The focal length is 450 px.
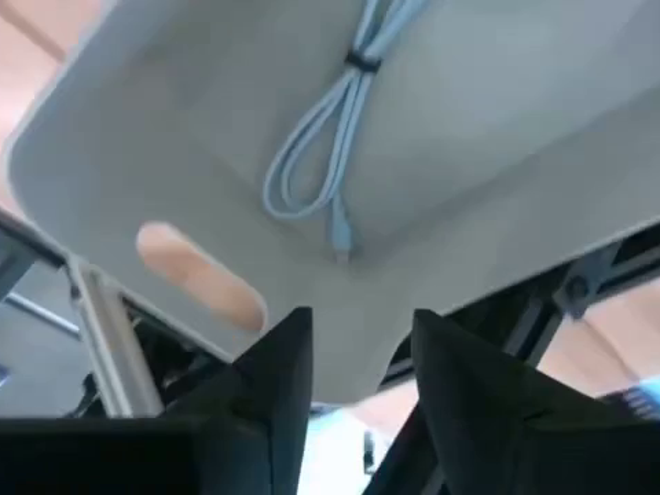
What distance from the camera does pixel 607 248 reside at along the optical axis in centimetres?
15.5

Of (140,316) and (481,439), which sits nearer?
(481,439)

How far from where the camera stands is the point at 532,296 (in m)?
0.156

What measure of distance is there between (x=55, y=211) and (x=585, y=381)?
318mm

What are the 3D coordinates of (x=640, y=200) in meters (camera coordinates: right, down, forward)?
(0.098, -0.015, 0.144)

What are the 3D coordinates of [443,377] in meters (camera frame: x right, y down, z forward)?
(0.021, 0.025, 0.086)

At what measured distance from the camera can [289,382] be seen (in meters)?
0.072

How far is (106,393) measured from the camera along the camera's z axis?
0.777ft

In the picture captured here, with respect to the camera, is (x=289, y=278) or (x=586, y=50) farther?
(x=289, y=278)

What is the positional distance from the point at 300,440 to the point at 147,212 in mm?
100

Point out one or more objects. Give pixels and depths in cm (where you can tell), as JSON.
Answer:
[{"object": "pale tray", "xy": [541, 164], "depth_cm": 18.0}, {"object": "light-blue cable", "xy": [327, 131]}]

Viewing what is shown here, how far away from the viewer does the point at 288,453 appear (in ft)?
0.239

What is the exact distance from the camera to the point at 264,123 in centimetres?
18.0

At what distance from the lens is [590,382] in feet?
0.989

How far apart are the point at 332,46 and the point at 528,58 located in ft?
0.228

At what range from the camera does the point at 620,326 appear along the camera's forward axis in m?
0.260

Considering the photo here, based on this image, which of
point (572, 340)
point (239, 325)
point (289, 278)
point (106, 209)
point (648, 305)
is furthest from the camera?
point (572, 340)

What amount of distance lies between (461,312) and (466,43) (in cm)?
9.8
